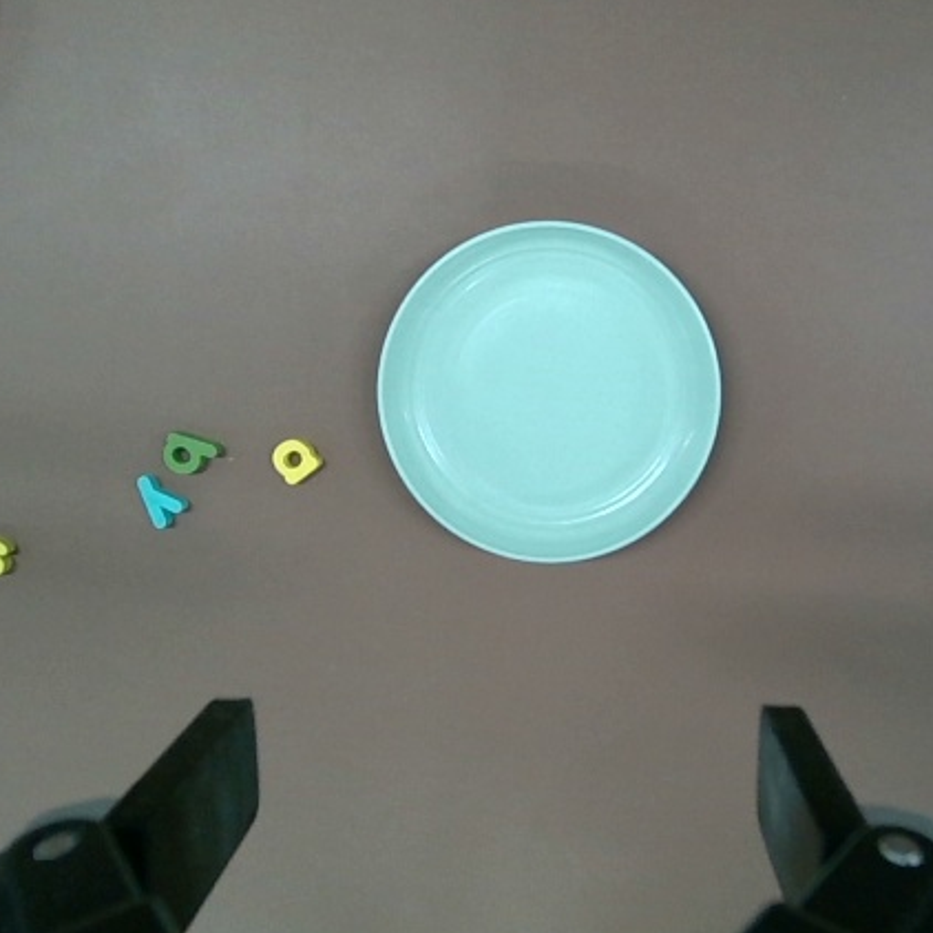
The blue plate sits 51.2 cm from the camera.
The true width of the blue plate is 19.6 cm.
